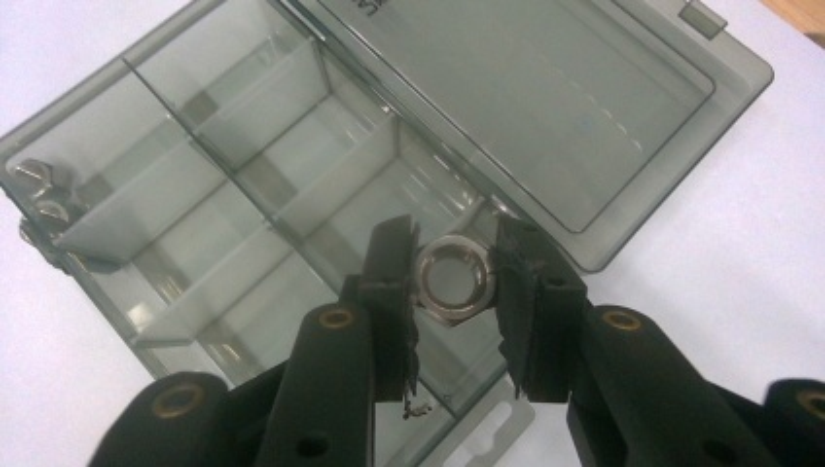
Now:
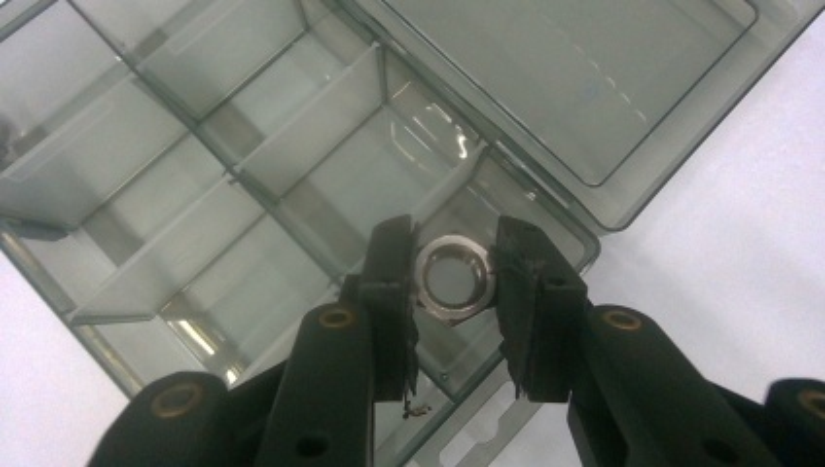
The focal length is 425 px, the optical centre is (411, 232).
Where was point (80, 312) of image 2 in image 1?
[140, 337]
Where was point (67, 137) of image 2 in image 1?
[133, 188]
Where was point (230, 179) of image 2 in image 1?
[269, 226]
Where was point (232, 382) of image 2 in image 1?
hidden
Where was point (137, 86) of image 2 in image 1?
[191, 146]
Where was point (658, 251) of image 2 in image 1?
[635, 289]
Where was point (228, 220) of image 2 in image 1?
[262, 258]
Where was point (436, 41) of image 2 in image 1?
[441, 104]
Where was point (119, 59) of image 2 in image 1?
[170, 117]
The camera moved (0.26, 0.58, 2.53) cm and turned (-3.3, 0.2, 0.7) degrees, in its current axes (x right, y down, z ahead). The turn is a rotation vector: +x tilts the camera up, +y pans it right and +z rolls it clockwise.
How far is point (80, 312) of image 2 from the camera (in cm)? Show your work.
Match in image 1: (140, 337)
Lens distortion: small
Corrected for the turn = (140, 337) rotated by (3.3, -0.2, -0.7) degrees = (142, 315)
Shift in x = 142 - 80 = 62 px
Pixels from centre = 142 - 411 = -269 px
Depth = (focal length * move right - pixels from centre * move ahead) / shift = (425 * 0.26 - (-269) * 2.53) / 62 = (110.5 - (-680.57)) / 62 = 791.07 / 62 = 12.8 cm
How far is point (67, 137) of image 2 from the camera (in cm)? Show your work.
Match in image 1: (133, 188)
Lens distortion: small
Corrected for the turn = (133, 188) rotated by (3.3, -0.2, -0.7) degrees = (128, 166)
Shift in x = 128 - 67 = 61 px
Pixels from centre = 128 - 411 = -283 px
Depth = (focal length * move right - pixels from centre * move ahead) / shift = (425 * 0.26 - (-283) * 2.53) / 61 = (110.5 - (-715.99)) / 61 = 826.49 / 61 = 13.5 cm
